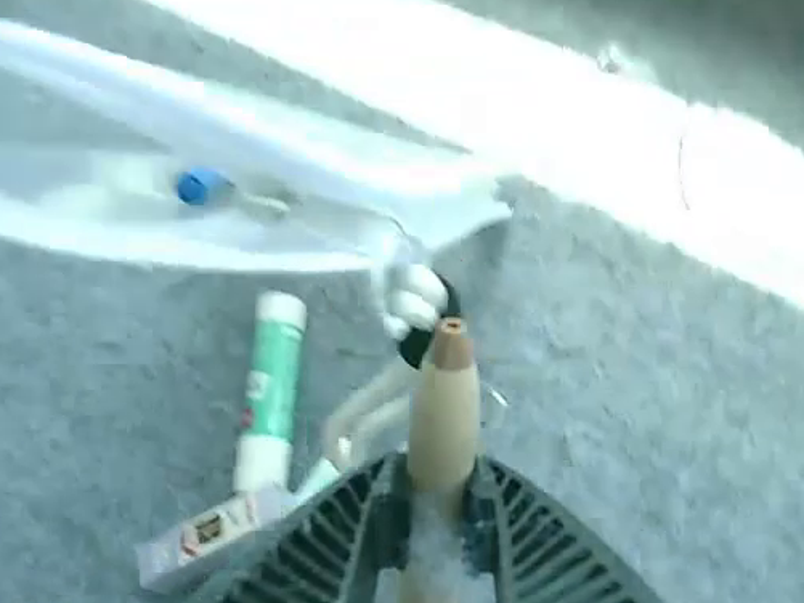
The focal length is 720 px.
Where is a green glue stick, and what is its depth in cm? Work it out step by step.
Location: (265, 438)
Endpoints: (260, 487), (282, 293)
Apparent span = sqrt((282 - 260)**2 + (487 - 293)**2) = 195 px
Physical span ~ 8.0 cm
Distance from the camera = focal length * physical span / apparent span = 720 * 8.0 / 195 = 29.5 cm
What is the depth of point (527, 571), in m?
0.099
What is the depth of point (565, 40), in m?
0.367
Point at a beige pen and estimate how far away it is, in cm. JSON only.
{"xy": [445, 406], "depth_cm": 11.5}
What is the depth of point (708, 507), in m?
0.285
